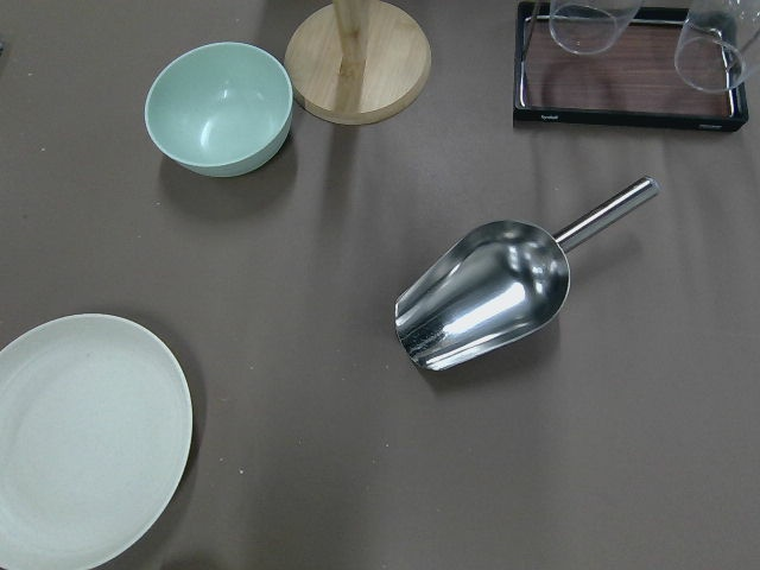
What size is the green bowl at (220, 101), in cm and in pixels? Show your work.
Real size: about 13.1 cm
Edges: (145, 109), (291, 109)
Size in pixels = 291 - 145 = 146 px
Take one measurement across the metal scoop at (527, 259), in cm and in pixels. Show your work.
Real size: about 8.4 cm
Edges: (510, 221), (554, 315)
Size in pixels = sqrt((554 - 510)^2 + (315 - 221)^2) = 104 px
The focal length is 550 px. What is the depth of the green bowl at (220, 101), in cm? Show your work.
Distance from the camera = focal length * real size / size in pixels = 550 * 13.1 / 146 = 49.3 cm
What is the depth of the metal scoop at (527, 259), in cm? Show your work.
Distance from the camera = focal length * real size / size in pixels = 550 * 8.4 / 104 = 44.4 cm
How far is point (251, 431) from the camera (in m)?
0.449
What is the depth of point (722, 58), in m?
0.494
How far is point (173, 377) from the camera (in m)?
0.457
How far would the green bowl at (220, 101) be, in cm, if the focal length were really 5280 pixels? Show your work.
Distance from the camera = focal length * real size / size in pixels = 5280 * 13.1 / 146 = 473.8 cm
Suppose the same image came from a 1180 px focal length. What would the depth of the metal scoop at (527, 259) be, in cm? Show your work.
Distance from the camera = focal length * real size / size in pixels = 1180 * 8.4 / 104 = 95.3 cm
